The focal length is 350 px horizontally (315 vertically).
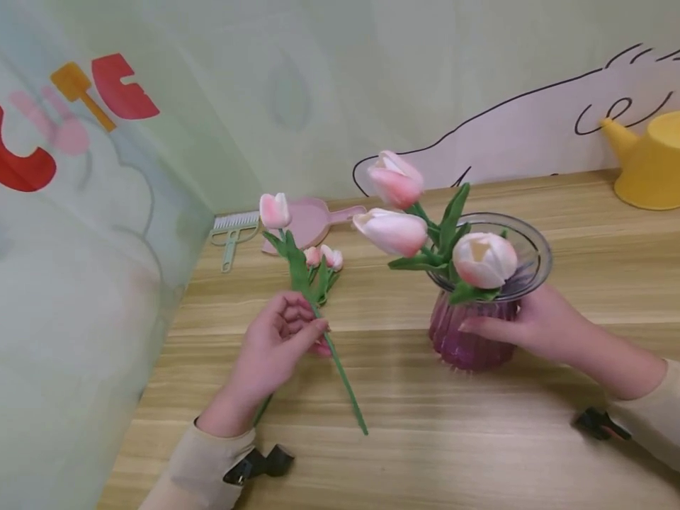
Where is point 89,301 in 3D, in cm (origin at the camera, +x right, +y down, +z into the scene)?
(-30.8, 6.4, 42.4)

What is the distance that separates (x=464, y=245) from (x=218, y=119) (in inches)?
20.94

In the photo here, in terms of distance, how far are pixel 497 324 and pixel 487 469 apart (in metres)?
0.19

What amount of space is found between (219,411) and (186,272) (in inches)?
13.61

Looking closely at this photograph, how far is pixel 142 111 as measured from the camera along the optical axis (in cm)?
53.3

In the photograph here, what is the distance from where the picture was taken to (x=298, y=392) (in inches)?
18.22

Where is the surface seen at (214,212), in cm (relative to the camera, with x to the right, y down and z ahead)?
(-25.9, -9.7, 71.1)

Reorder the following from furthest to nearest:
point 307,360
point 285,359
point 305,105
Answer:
point 305,105
point 307,360
point 285,359

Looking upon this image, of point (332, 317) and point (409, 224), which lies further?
point (332, 317)

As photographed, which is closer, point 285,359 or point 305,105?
point 285,359

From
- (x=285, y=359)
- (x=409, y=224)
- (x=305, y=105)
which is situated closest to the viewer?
(x=409, y=224)

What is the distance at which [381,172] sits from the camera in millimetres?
241

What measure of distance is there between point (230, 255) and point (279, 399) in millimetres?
311

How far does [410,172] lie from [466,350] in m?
0.24

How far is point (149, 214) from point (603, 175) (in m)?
0.74

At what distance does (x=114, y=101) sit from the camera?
514mm

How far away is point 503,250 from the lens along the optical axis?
174mm

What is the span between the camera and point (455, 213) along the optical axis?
273 mm

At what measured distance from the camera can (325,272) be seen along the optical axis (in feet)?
1.80

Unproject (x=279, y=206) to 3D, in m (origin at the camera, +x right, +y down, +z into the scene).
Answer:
(-0.065, -0.058, 0.374)

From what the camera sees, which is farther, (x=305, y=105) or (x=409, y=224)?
(x=305, y=105)

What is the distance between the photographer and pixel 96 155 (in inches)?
18.21

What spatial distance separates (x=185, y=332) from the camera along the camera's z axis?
0.57 meters
